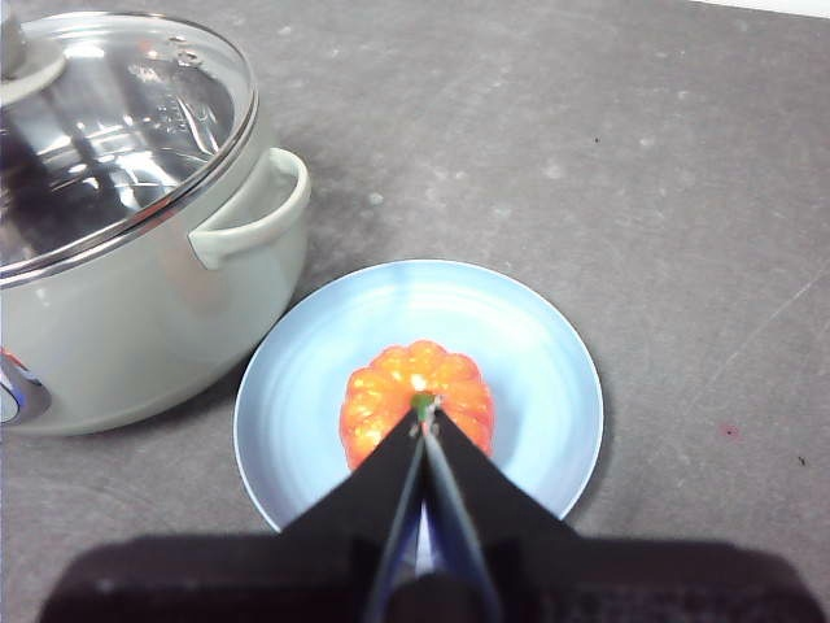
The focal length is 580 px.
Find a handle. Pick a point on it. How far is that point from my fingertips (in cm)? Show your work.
Where the fingertips would meet: pixel (424, 422), depth ≈ 13.4 cm
Handle: pixel (214, 240), depth ≈ 27.2 cm
Ahead = object depth - fingertip depth = 27.2 - 13.4 = 13.8 cm
Right of the fingertips ≈ -9.8 cm
Down from the fingertips ≈ -5.8 cm
Distance = √(ahead² + right² + down²) = √(13.8² + (-9.8)² + (-5.8)²) = 17.9 cm
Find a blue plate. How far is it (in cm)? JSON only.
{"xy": [468, 308], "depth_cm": 37.9}
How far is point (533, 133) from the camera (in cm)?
50.5
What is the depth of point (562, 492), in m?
0.30
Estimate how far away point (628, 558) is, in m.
0.06
